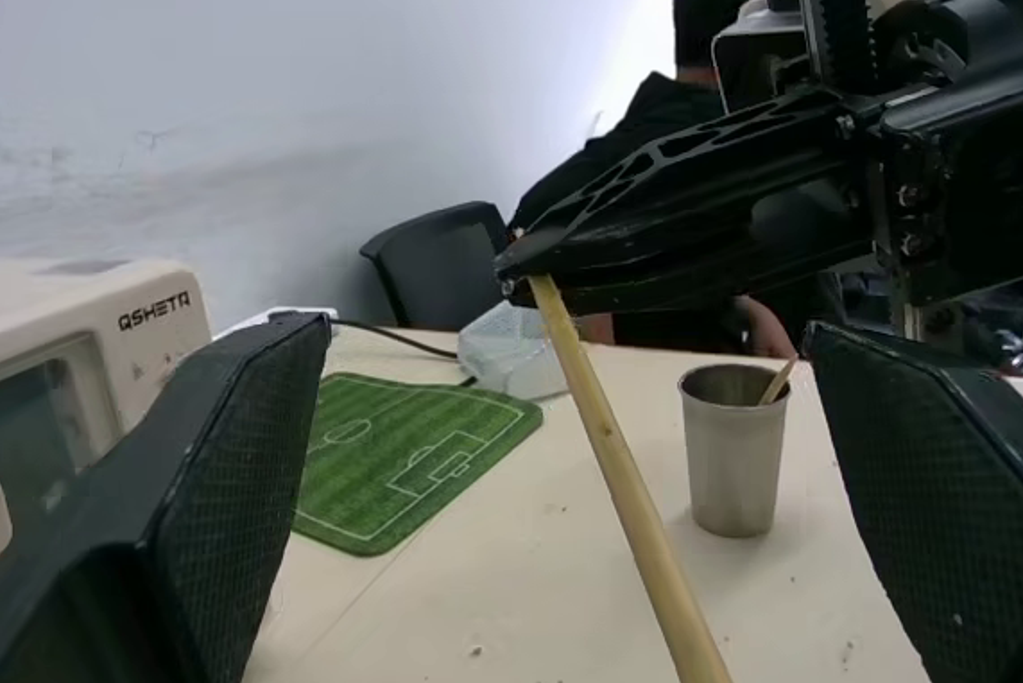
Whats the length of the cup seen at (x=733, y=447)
~9.8 cm.
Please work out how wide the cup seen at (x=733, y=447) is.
~5.1 cm.
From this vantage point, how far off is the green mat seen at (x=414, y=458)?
~50.7 cm.
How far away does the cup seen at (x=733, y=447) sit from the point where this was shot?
~37.7 cm.
